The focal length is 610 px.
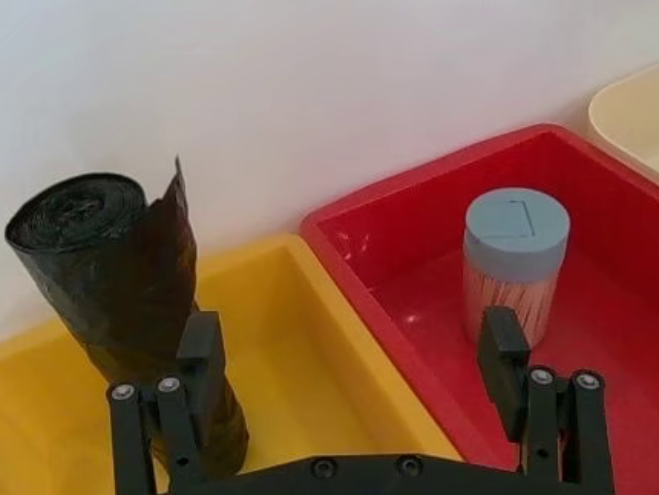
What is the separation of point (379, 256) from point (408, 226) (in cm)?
2.6

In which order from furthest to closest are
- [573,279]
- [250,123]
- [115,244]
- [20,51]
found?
1. [573,279]
2. [250,123]
3. [20,51]
4. [115,244]

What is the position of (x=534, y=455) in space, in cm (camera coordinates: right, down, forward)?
(4.6, 4.7, 13.3)

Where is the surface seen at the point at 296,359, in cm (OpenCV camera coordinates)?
(-1.9, 6.5, 34.6)

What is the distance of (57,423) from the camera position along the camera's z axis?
0.313m

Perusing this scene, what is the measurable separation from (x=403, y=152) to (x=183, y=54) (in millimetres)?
147

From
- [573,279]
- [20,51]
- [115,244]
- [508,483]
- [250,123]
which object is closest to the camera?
[508,483]

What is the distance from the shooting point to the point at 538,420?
0.139 meters

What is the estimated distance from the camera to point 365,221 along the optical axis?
1.167 feet

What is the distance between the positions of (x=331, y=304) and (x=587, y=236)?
0.187 metres

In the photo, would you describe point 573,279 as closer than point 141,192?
No

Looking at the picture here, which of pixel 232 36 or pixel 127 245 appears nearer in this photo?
pixel 127 245

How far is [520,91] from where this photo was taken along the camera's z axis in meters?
0.381

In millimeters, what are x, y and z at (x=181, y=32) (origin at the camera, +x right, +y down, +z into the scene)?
(-63, -91, 260)

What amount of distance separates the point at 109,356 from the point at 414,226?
21.0 cm

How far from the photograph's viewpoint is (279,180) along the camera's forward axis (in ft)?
1.077

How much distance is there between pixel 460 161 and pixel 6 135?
24.6cm

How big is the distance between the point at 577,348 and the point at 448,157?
0.450 ft

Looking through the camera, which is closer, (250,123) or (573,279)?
(250,123)

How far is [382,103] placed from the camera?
334 mm

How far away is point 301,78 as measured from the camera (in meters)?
0.301

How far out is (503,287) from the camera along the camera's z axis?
0.304 metres

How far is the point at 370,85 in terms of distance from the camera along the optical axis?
32.4 cm
